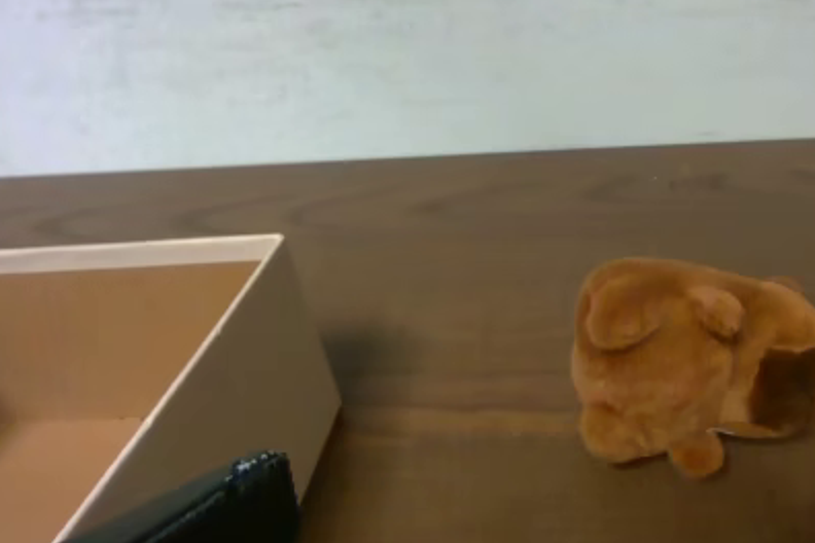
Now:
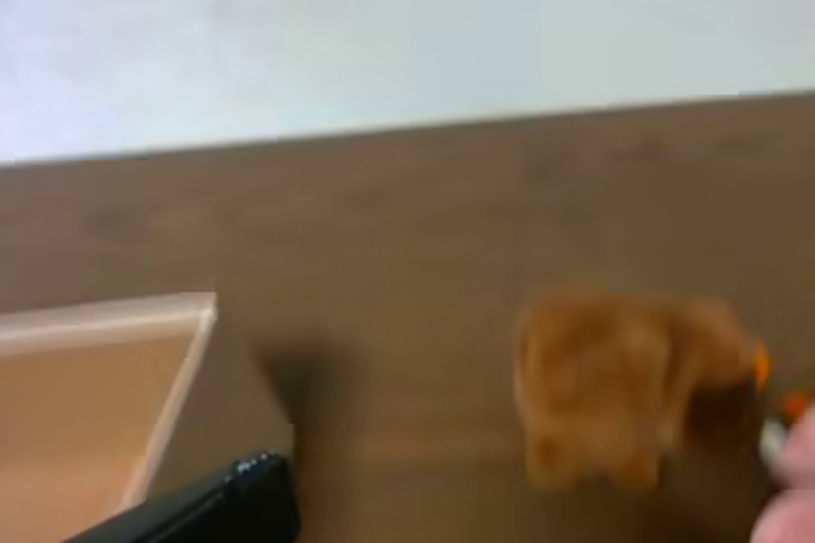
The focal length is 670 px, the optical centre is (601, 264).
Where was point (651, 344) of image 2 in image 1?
[722, 298]
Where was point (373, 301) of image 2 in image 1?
[431, 294]
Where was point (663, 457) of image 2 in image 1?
[730, 438]
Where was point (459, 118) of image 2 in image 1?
[528, 148]
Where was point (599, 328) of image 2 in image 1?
[666, 283]
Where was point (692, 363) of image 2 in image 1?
[764, 329]
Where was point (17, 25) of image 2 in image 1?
[141, 43]
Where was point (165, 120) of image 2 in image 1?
[254, 137]
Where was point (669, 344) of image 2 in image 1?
[741, 306]
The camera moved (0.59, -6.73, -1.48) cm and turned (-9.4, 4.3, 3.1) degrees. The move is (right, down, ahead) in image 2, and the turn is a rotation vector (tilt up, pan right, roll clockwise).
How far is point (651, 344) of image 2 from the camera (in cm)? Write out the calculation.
Match in image 1: (722, 298)
Lens distortion: small
Without the rotation = (722, 298) rotated by (9.4, -4.3, -3.1) degrees = (670, 183)
Disparity in y = 183 - 344 = -161 px
Pixels from centre = 183 - 264 = -81 px
Depth = (focal length * move down - pixels from centre * move ahead) / disparity = (670 * (-6.73) - (-81) * (-1.48)) / (-161) = (-4509.1 - 119.88) / (-161) = -4628.98 / (-161) = 28.8 cm
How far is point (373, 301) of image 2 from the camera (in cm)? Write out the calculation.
Match in image 1: (431, 294)
Lens distortion: small
Without the rotation = (431, 294) rotated by (9.4, -4.3, -3.1) degrees = (374, 194)
Disparity in y = 194 - 301 = -107 px
Pixels from centre = 194 - 264 = -70 px
Depth = (focal length * move down - pixels from centre * move ahead) / disparity = (670 * (-6.73) - (-70) * (-1.48)) / (-107) = (-4509.1 - 103.6) / (-107) = -4612.7 / (-107) = 43.1 cm
